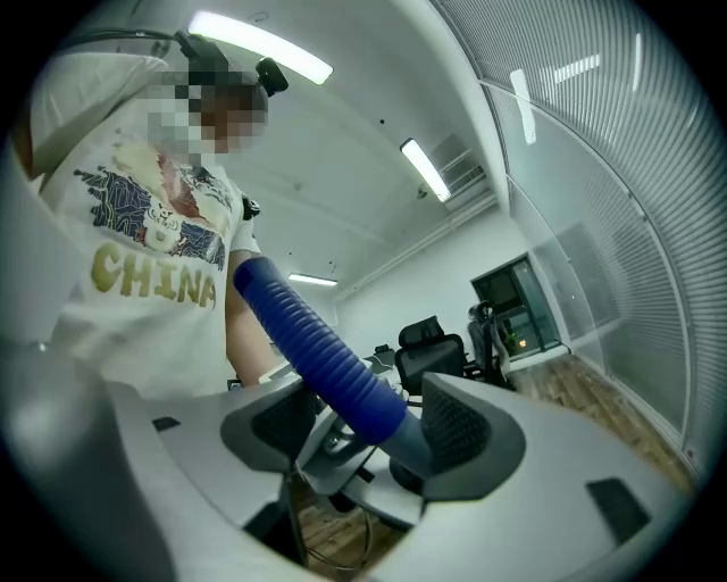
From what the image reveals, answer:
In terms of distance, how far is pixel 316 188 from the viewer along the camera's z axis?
8.279 ft

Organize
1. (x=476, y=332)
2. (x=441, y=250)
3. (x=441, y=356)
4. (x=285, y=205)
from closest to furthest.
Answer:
(x=441, y=356)
(x=476, y=332)
(x=285, y=205)
(x=441, y=250)

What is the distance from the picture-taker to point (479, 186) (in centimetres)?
247.8

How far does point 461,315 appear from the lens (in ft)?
10.40

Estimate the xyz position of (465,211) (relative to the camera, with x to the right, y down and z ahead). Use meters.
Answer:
(1.826, -1.516, 2.813)

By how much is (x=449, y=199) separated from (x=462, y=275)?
4.894 ft

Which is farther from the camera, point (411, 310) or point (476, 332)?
point (411, 310)

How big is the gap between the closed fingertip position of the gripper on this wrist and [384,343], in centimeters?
440.2

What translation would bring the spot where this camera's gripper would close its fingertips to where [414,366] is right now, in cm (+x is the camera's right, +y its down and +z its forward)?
(33.4, 47.5, 104.1)

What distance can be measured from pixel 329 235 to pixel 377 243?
4.001 feet

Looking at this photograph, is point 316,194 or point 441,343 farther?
point 316,194

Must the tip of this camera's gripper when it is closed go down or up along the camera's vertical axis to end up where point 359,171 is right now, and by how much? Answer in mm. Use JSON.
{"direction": "up", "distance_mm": 2016}

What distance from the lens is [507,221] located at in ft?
8.49

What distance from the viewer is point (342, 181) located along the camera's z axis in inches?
99.84

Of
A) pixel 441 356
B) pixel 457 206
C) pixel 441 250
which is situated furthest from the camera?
pixel 441 250

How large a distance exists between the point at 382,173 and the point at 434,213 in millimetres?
1608

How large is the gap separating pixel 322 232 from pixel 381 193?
1420 millimetres

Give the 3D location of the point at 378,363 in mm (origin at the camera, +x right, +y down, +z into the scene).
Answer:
(137, 903, 2100)

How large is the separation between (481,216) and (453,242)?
2.543 ft

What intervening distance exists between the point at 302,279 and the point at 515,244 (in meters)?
4.31

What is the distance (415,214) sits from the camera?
3.56 metres

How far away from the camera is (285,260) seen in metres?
3.85

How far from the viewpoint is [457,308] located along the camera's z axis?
323.7cm

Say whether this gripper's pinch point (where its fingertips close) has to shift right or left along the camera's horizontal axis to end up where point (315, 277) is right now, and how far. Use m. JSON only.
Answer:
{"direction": "left", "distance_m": 1.185}

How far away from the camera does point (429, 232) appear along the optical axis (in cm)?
339.5

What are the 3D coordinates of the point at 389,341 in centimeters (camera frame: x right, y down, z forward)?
(52.9, 124.0, 422.7)

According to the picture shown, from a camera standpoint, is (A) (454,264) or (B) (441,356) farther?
(A) (454,264)
